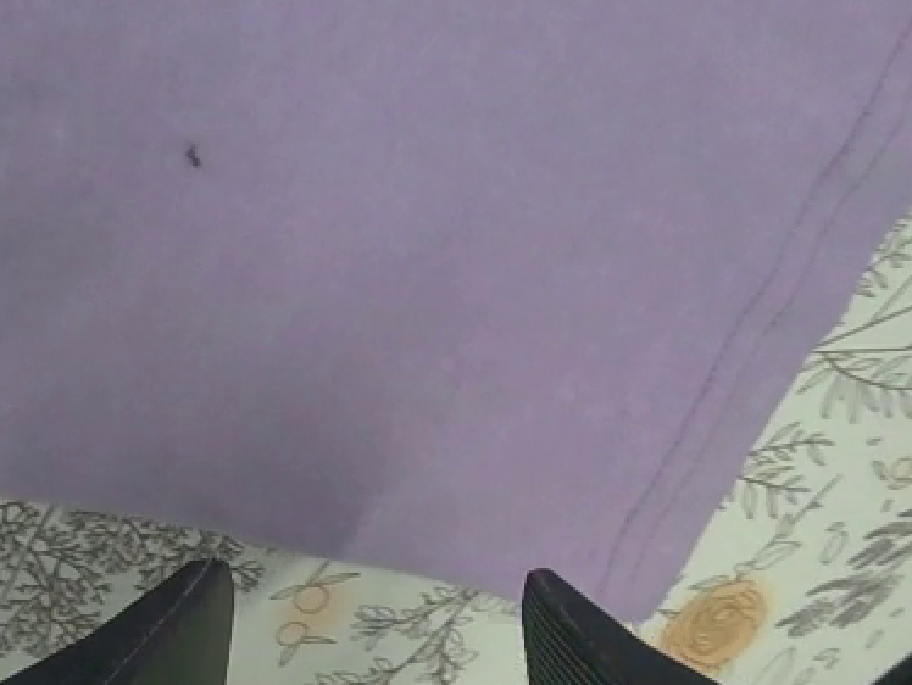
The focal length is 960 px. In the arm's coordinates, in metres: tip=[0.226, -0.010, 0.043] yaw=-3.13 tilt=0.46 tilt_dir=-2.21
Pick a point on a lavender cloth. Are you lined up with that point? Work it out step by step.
Lavender cloth: at (384, 220)
Where the gripper would land: (321, 484)
Offset right in the image ≈ 0.013 m
Offset up in the image ≈ 0.048 m
Image right, in the arm's axes = (cos(yaw), sin(yaw)) = (cos(-3.13), sin(-3.13)) = (-1.000, -0.012)
Image up, in the arm's axes = (-sin(yaw), cos(yaw)) = (0.012, -1.000)
Move = offset right × image right + offset up × image up = 0.013 × (-1.000, -0.012) + 0.048 × (0.012, -1.000) = (-0.012, -0.048) m
Target = tip + move = (0.226, -0.010) + (-0.012, -0.048) = (0.214, -0.058) m
Length of the move = √((-0.012)² + (-0.048)²) = 0.049 m
Lined up (within 0.02 m)? 0.049 ≥ 0.02, so no
